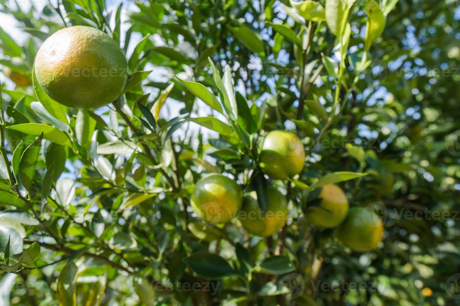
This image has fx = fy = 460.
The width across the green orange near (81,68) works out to 7 cm.
